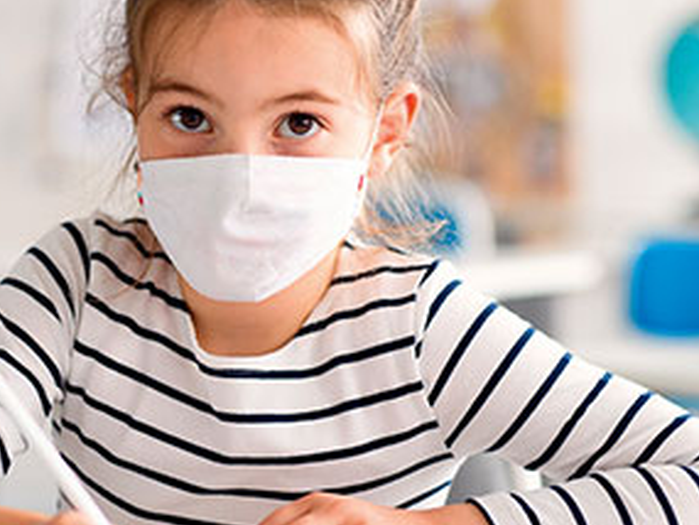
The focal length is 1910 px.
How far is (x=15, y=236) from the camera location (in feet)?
13.3

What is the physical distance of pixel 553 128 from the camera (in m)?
4.49

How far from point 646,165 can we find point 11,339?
3488 millimetres

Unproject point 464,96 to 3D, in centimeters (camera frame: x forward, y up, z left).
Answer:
(452, 39, -27)

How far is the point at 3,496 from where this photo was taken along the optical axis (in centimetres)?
134

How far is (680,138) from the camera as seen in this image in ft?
14.8

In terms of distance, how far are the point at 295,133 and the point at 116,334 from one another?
0.60 ft

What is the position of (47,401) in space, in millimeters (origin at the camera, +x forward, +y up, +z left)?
(1173, -86, 186)

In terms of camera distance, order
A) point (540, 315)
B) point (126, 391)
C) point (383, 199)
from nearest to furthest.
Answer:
point (126, 391) < point (383, 199) < point (540, 315)

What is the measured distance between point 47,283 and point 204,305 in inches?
3.9

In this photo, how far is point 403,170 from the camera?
4.55 ft

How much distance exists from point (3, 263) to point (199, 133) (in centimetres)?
198

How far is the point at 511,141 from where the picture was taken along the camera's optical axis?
450 cm

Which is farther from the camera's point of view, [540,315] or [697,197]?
[697,197]

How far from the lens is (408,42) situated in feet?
4.00

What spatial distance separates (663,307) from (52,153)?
1.84 m

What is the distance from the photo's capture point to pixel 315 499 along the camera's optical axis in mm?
969

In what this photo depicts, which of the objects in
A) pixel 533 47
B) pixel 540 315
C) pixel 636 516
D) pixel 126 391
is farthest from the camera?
pixel 533 47

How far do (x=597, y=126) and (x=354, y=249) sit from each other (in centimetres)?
332

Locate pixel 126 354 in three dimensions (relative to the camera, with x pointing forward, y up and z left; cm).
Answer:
(117, -6, 14)

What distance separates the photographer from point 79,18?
4.48 meters

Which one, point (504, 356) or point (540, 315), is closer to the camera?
point (504, 356)

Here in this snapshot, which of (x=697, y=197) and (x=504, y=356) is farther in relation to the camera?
(x=697, y=197)
